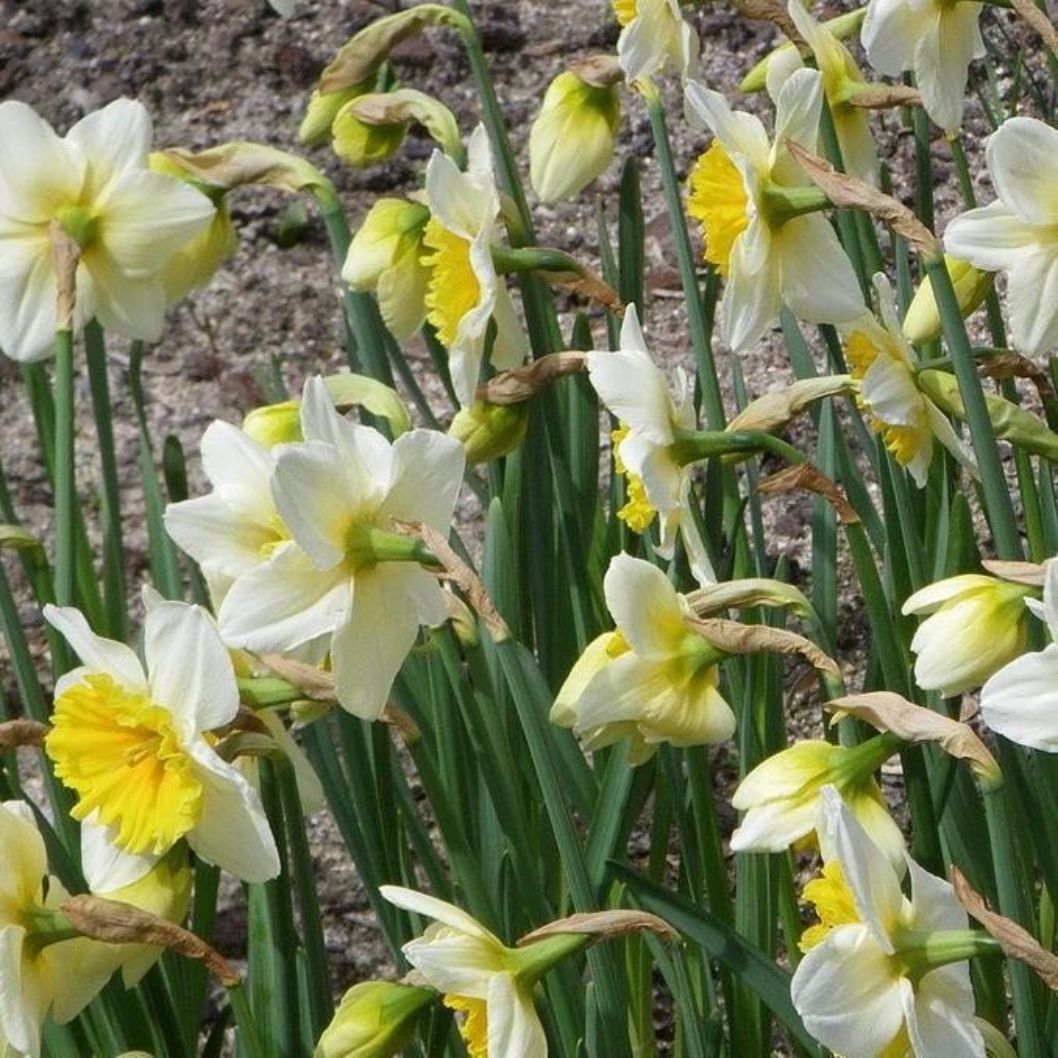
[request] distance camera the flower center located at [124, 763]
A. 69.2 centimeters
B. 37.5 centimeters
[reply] A.
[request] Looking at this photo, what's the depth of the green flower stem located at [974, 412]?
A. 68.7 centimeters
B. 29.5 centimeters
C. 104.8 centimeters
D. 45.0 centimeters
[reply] A.
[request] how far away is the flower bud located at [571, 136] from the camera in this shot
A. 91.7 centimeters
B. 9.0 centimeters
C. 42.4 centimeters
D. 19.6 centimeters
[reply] A.
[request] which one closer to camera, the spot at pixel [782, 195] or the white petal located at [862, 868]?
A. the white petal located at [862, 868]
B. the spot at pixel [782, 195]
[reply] A.
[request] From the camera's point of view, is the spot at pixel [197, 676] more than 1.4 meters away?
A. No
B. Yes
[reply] A.
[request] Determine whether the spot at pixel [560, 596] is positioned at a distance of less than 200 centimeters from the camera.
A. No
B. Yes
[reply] B.
